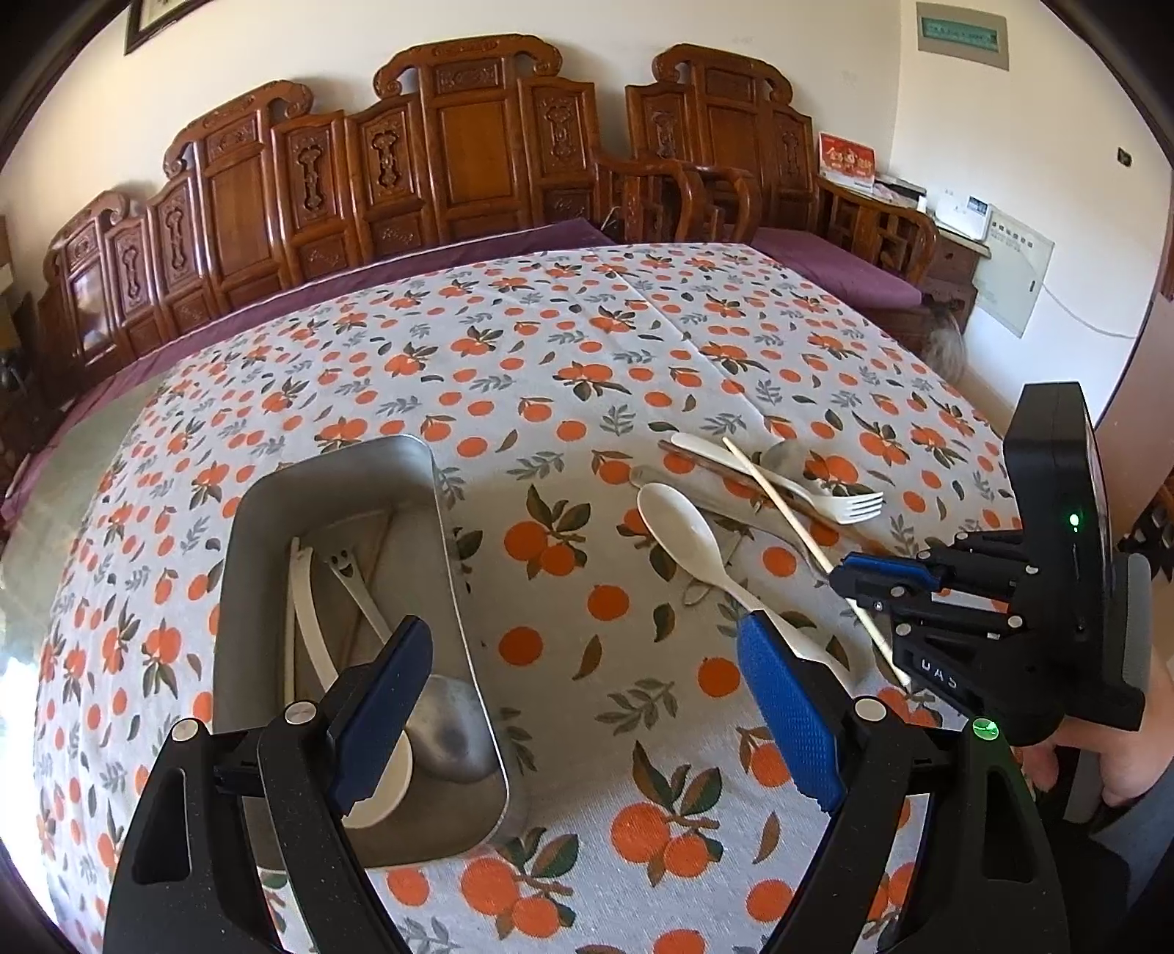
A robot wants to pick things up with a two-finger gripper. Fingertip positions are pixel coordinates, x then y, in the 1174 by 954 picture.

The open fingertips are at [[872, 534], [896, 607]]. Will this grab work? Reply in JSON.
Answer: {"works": false, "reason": "finger_hits_object"}

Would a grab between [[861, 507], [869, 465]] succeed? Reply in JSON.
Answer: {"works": false, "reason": "finger_hits_object"}

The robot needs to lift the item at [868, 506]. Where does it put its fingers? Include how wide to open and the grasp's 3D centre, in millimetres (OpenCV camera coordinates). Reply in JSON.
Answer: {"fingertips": [[856, 481], [858, 554]], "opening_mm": 66, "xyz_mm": [176, 10, 254]}

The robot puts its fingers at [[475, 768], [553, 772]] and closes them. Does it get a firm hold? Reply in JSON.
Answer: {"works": true}

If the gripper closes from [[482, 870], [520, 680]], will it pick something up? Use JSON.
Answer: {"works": true}

